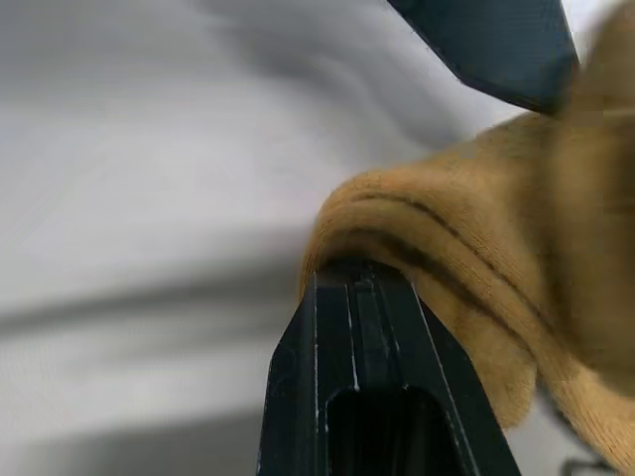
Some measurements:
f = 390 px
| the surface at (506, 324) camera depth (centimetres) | 8.0 |
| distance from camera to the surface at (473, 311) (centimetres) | 8.2 |
